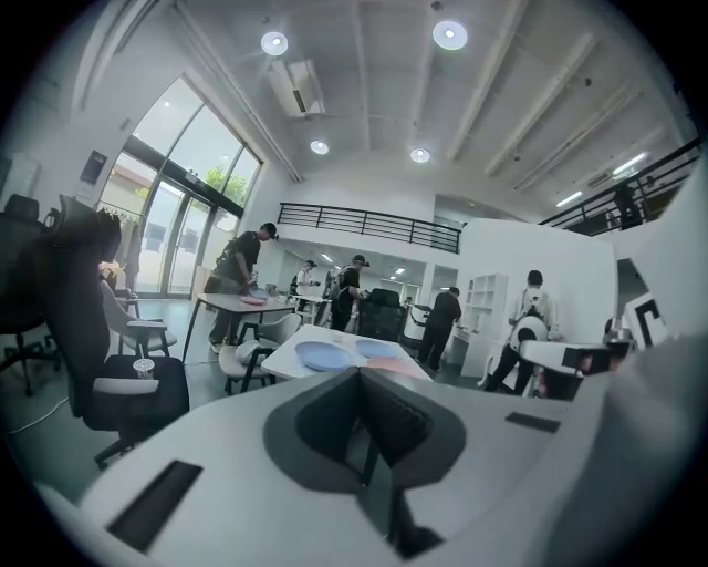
### Where in the image do you see a blue plate, and how far from the camera (in meters)? Answer none if you can't see it.
(x=321, y=354), 0.71m

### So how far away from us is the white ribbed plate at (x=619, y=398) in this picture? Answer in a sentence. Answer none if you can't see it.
none

### How far does the camera sit from the surface at (x=280, y=342)? Answer in a sentence.
The surface at (x=280, y=342) sits about 1.21m away.

